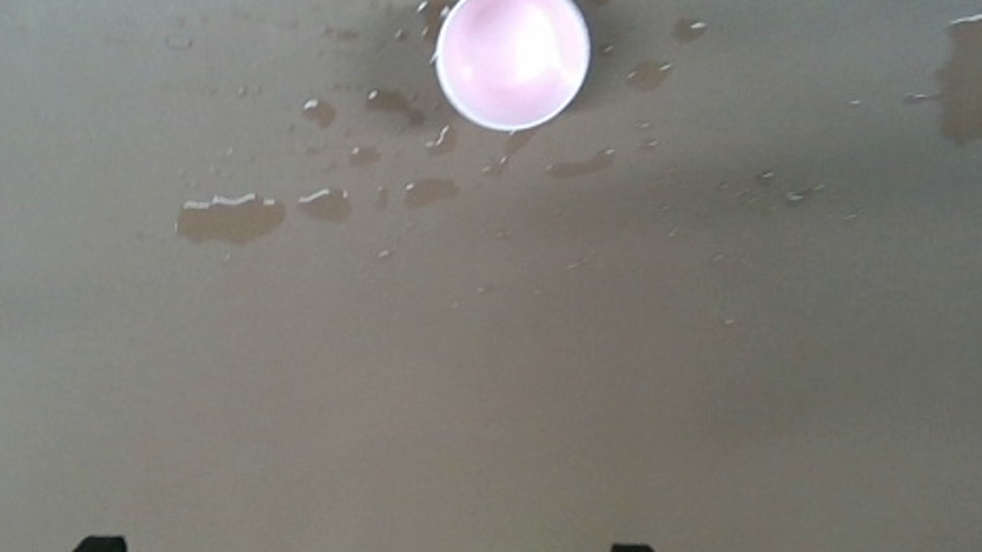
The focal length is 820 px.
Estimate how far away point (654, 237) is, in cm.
54.2
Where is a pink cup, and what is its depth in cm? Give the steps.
Position in the image: (513, 51)
Edge pixels: (441, 84), (585, 23)
Size in pixels = sqrt((585 - 441)**2 + (84 - 23)**2) = 156 px
Physical size ~ 7.9 cm
Depth = focal length * physical size / size in pixels = 820 * 7.9 / 156 = 41.5 cm
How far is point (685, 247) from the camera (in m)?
0.544
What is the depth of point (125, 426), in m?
0.606
